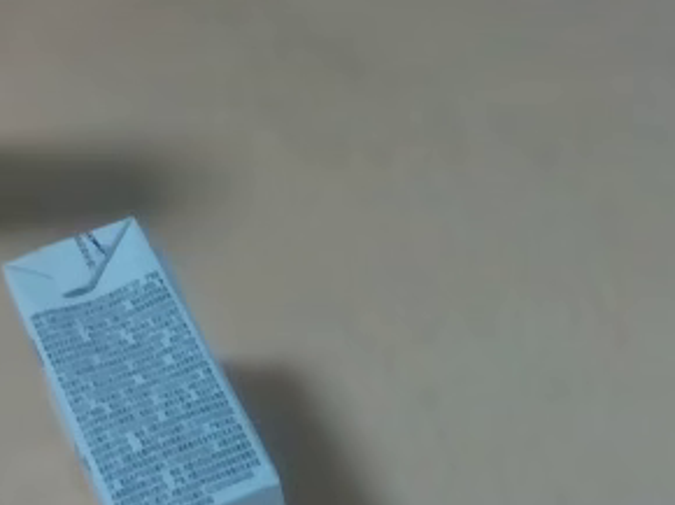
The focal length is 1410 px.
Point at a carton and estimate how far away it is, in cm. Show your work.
Position in the image: (175, 464)
Edge pixels: (84, 468), (235, 399)
Span in pixels = √((235 - 84)² + (468 - 399)²) = 166 px
Physical span ≈ 4.1 cm
Depth = focal length × physical span / span in pixels = 1410 × 4.1 / 166 = 34.8 cm
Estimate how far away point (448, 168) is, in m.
0.522
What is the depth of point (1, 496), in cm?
43.0
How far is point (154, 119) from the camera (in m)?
0.541
